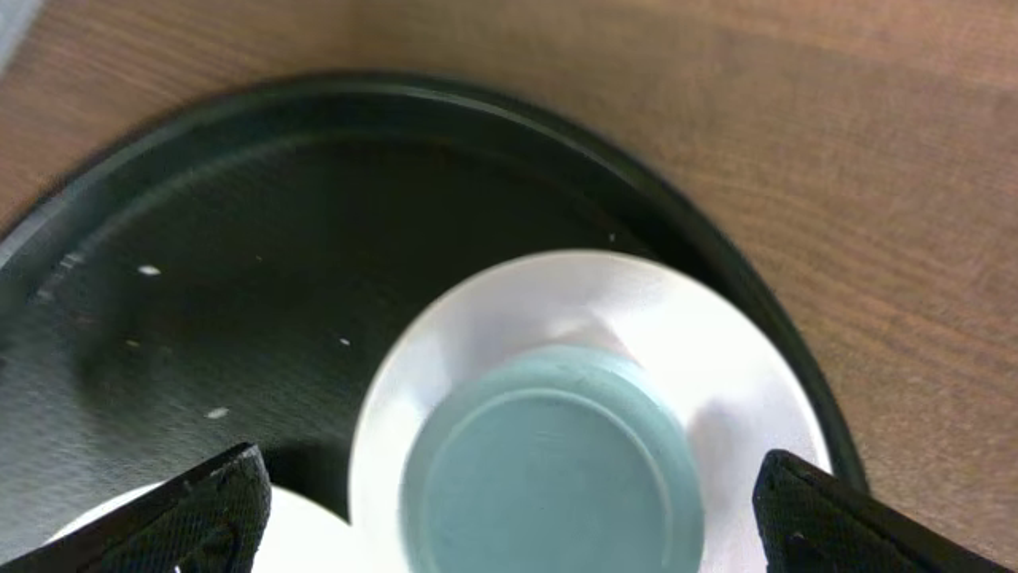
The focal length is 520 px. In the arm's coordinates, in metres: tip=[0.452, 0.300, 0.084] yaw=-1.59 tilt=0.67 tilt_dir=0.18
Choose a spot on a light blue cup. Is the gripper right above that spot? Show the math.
Light blue cup: at (493, 494)
Going straight down, the gripper lands at: (543, 439)
Gap right in the picture ≈ -0.010 m
Gap up in the picture ≈ -0.011 m
Picture right, in the arm's axes = (cos(yaw), sin(yaw)) = (cos(-1.59), sin(-1.59)) = (-0.019, -1.000)
Picture up, in the arm's axes = (-sin(yaw), cos(yaw)) = (1.000, -0.019)
Move = gap right × picture right + gap up × picture up = -0.010 × (-0.019, -1.000) + (-0.011) × (1.000, -0.019) = (-0.011, 0.010) m
New position = tip + move = (0.452, 0.300) + (-0.011, 0.010) = (0.441, 0.310) m
Distance to move = √((-0.011)² + 0.010²) = 0.015 m
Lined up (within 0.02 m)? 0.015 < 0.02, so yes
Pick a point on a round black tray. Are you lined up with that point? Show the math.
Round black tray: at (225, 268)
Going straight down, the gripper lands at: (543, 439)
Gap right in the picture ≈ -0.132 m
Gap up in the picture ≈ 0.066 m
Picture right, in the arm's axes = (cos(yaw), sin(yaw)) = (cos(-1.59), sin(-1.59)) = (-0.019, -1.000)
Picture up, in the arm's axes = (-sin(yaw), cos(yaw)) = (1.000, -0.019)
Move = gap right × picture right + gap up × picture up = -0.132 × (-0.019, -1.000) + 0.066 × (1.000, -0.019) = (0.069, 0.131) m
New position = tip + move = (0.452, 0.300) + (0.069, 0.131) = (0.521, 0.431) m
Distance to move = √(0.069² + 0.131²) = 0.148 m
Lined up (within 0.02 m)? 0.148 ≥ 0.02, so no
